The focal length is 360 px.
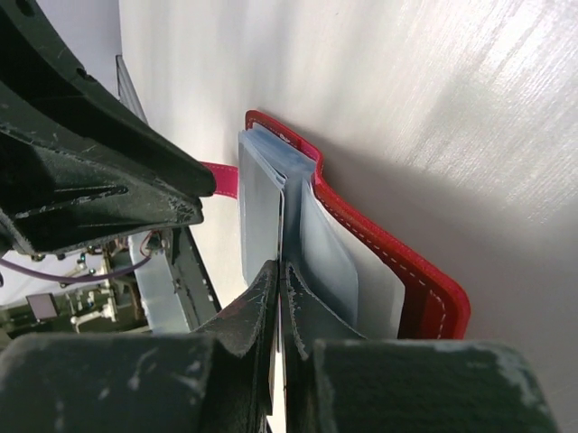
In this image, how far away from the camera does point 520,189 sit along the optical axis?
8.3 centimetres

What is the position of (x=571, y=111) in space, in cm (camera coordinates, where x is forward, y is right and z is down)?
(7.2, 5.8, -2.2)

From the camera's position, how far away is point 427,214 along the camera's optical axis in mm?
107

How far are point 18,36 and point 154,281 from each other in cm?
55.1

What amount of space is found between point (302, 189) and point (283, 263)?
2.9cm

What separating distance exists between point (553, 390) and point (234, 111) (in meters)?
0.199

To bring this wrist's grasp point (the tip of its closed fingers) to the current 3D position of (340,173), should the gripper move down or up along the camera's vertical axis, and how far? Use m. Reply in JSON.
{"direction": "up", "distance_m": 0.038}

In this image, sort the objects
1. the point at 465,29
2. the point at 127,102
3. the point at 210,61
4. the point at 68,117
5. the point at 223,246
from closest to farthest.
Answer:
the point at 465,29 < the point at 68,117 < the point at 210,61 < the point at 223,246 < the point at 127,102

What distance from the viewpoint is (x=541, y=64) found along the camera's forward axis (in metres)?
0.075

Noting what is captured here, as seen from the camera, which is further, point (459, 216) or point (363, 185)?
point (363, 185)

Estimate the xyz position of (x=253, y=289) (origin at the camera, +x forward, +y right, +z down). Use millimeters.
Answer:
(108, -11, 21)

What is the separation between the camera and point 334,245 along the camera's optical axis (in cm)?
11.9

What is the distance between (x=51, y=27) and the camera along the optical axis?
0.164 meters

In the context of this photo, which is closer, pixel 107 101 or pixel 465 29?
pixel 465 29

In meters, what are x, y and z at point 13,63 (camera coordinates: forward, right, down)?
(0.153, -0.120, -0.068)

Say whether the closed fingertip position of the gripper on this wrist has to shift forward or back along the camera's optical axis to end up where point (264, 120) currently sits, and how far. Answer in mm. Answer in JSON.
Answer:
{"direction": "forward", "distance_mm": 27}

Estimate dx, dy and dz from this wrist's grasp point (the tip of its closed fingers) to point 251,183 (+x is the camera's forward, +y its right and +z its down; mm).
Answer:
(18, -14, -37)

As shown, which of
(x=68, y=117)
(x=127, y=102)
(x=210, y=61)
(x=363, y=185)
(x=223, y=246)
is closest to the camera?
(x=363, y=185)

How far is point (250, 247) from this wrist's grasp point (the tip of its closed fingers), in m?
0.041

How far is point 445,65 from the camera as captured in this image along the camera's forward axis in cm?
9.4

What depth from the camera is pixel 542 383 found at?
85mm

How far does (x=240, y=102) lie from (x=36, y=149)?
0.107 metres

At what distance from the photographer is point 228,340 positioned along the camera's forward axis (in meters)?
0.070

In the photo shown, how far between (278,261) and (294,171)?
0.037m

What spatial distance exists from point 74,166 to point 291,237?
10.0 centimetres

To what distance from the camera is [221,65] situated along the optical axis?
0.224 meters
